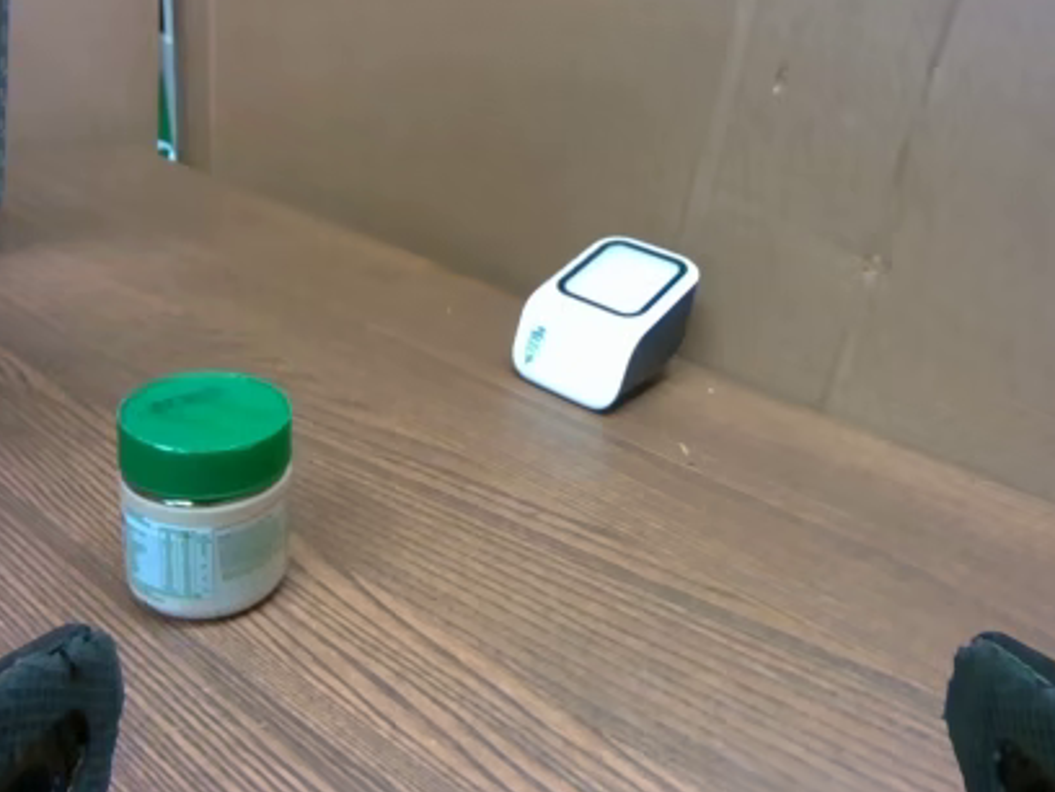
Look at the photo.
Which direction, right or left, would the green lid need to go to end up on the other side of the white barcode scanner as seen by the camera?
Answer:
right
If a pointer landed on the white barcode scanner when it was meant for the green lid, which direction would correct it, left or right?
Answer:
left
A laser rangefinder at the camera fires one pulse that strikes both the white barcode scanner and the green lid. Does the reflection off the white barcode scanner come back later?
Answer:
yes
